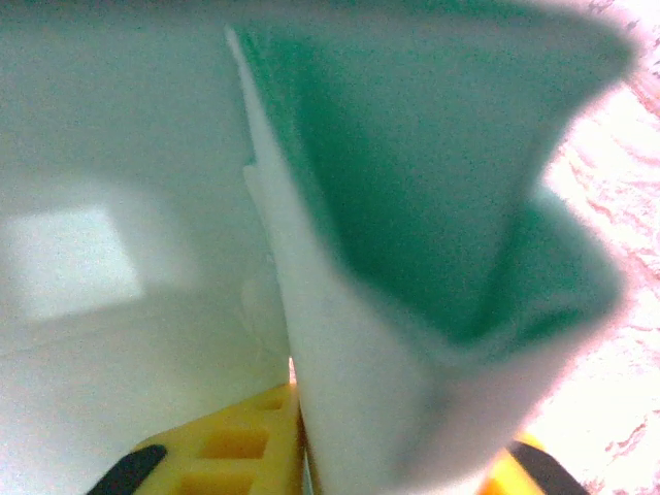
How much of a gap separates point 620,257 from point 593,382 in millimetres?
114

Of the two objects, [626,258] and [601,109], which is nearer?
[626,258]

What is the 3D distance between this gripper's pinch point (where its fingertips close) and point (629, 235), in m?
0.348

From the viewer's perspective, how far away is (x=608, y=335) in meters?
0.284

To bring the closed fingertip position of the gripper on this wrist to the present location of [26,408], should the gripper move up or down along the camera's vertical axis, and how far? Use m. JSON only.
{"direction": "down", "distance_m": 0.021}

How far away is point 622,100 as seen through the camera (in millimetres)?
400

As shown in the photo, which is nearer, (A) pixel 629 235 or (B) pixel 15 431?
(B) pixel 15 431

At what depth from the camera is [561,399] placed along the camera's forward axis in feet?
0.809

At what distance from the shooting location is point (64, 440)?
142 millimetres

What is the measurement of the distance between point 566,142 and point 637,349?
0.557 ft

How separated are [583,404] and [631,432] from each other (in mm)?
46

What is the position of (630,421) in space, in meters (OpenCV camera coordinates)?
(0.200, 0.116, 0.267)

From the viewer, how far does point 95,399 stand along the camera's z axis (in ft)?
0.489

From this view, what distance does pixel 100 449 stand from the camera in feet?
0.476

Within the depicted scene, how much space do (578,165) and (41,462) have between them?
388 mm

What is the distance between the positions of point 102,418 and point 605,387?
11.63 inches

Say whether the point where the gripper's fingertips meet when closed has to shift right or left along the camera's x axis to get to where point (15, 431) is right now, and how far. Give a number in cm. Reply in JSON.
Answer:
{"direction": "left", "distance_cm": 10.9}

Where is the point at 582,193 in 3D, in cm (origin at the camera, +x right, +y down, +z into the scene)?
(20.2, -4.4, 32.2)

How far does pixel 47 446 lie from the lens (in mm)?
139

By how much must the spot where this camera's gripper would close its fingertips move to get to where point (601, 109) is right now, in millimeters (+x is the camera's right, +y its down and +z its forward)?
(254, -166, 283)

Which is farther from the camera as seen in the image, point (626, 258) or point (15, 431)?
point (626, 258)

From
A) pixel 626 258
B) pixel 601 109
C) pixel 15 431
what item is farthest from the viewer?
pixel 601 109

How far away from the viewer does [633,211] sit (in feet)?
1.136

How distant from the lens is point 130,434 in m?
0.150

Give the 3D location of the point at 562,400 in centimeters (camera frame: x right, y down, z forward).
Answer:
(14.3, 9.4, 24.7)

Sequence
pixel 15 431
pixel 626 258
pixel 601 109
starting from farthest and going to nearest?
pixel 601 109
pixel 626 258
pixel 15 431
